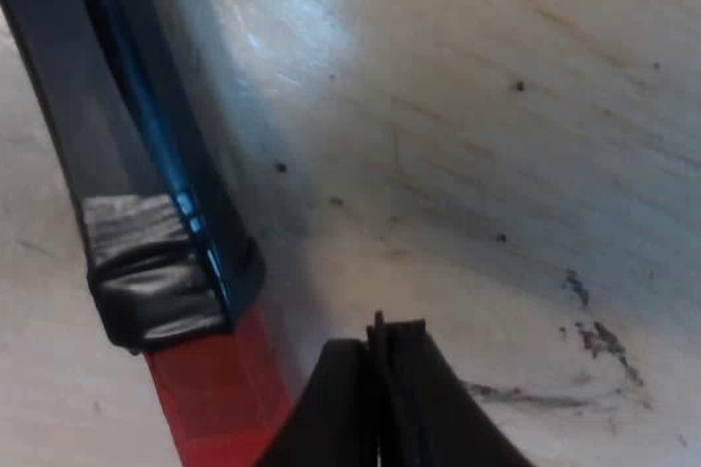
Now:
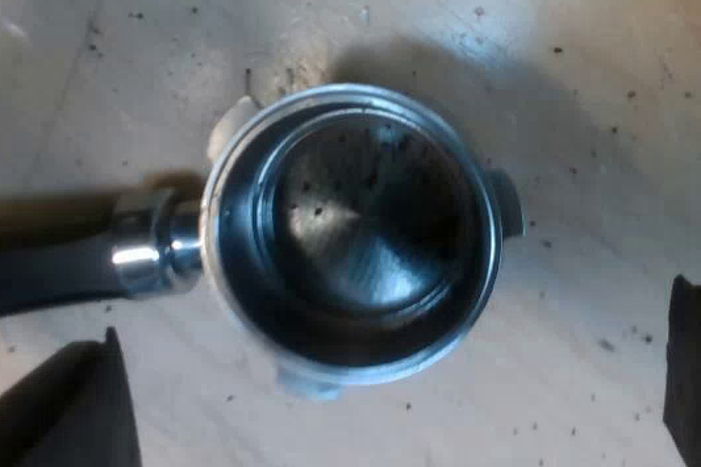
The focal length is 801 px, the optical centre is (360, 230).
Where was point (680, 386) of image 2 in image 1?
on the gripper
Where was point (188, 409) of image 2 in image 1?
out of view
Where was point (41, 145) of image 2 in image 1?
out of view
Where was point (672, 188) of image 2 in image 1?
out of view
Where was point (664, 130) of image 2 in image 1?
out of view
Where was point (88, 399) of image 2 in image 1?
on the gripper
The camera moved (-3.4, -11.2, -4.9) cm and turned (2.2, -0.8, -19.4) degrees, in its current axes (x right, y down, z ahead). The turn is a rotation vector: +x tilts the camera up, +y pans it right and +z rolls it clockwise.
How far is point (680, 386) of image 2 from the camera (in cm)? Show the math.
Same point in image 1: it moves with the camera, so can't triangulate
Depth ≈ 10.3 cm
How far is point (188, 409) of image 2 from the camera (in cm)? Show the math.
Same point in image 1: out of view, so can't triangulate
Depth ≈ 21.3 cm
